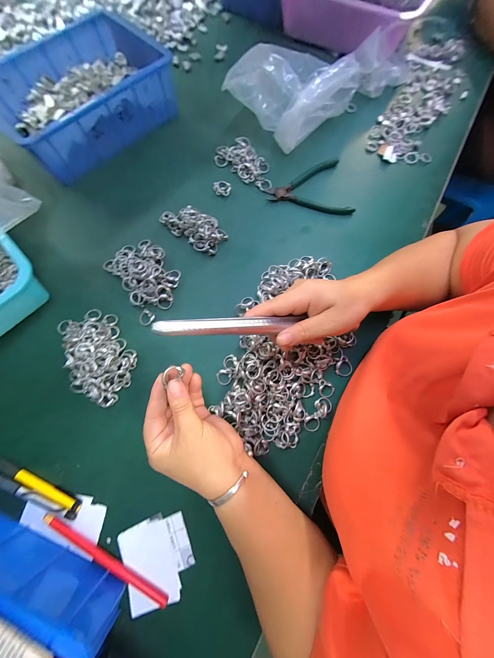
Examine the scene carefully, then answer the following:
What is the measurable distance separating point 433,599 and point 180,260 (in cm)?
41.2

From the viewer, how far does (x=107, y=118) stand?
1.277ft

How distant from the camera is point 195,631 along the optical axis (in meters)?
0.24

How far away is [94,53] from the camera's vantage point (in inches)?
17.91

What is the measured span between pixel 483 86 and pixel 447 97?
0.248 feet

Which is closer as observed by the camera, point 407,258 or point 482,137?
point 407,258

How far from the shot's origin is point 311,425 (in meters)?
0.29

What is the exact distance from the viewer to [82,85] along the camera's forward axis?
38.9cm

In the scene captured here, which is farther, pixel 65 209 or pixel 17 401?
pixel 65 209

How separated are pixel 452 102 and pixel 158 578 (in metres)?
0.87

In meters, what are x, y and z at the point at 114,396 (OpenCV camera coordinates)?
(-0.177, 0.090, 0.302)

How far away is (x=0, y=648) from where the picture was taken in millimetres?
164

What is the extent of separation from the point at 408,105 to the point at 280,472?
2.183 ft

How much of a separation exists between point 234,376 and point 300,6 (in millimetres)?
730

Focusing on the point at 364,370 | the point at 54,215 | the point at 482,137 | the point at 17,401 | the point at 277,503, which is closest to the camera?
the point at 277,503

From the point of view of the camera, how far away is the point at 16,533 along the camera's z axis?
253 millimetres

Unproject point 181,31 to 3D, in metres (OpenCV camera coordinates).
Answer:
(-0.155, -0.702, 0.532)

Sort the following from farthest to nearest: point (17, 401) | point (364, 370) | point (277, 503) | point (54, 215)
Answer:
point (54, 215), point (17, 401), point (364, 370), point (277, 503)

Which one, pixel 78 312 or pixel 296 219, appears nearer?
pixel 78 312

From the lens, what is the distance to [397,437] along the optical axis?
19.7cm

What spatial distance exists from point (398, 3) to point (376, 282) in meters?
0.55

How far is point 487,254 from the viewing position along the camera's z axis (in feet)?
0.72

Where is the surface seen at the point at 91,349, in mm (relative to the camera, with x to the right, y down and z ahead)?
(-203, 27, 294)
